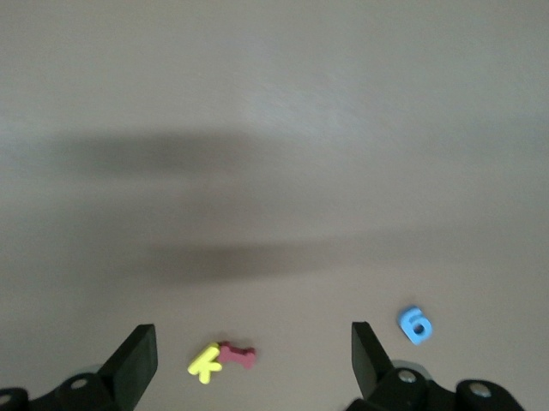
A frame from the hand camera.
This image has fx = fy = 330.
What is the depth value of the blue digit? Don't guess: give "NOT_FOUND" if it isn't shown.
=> 11.8 inches
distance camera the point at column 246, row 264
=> 10.9 inches
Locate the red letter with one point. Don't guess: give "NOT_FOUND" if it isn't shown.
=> column 238, row 354
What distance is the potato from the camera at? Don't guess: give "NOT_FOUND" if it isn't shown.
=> NOT_FOUND
